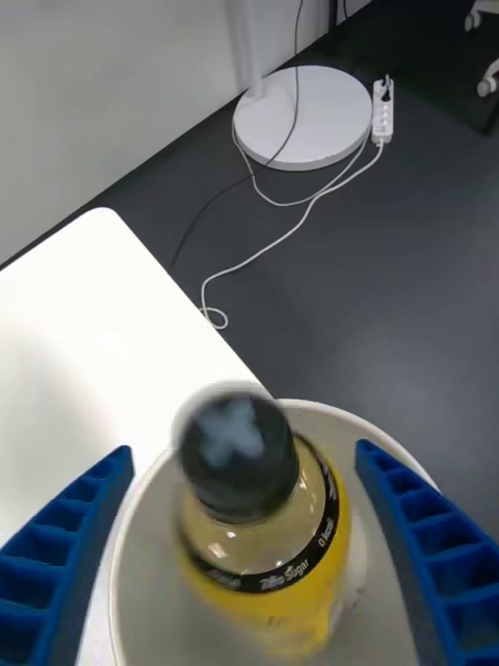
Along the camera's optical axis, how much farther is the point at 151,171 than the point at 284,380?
0.45 m
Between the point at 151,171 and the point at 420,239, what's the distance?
1.11 m
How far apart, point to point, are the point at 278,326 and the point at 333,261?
0.31 m
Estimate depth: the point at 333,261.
1.41 m
